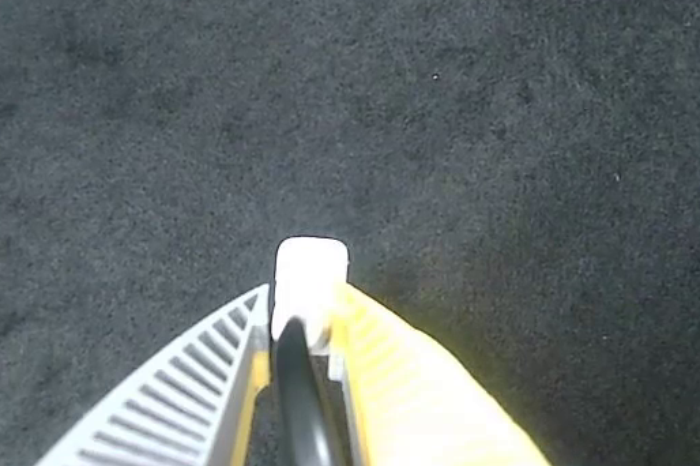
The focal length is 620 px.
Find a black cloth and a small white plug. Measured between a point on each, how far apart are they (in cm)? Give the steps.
Black cloth: at (470, 53), depth ≈ 18.7 cm
Small white plug: at (309, 273), depth ≈ 13.0 cm
Offset in the image plane ≈ 7.7 cm
Depth offset = 18.7 - 13.0 = 5.7 cm
Distance = sqrt(offset in the image plane^2 + depth offset^2) = sqrt(7.7^2 + 5.7^2) = 9.6 cm
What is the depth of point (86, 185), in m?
0.175
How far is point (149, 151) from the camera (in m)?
0.178
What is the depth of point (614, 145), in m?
0.184
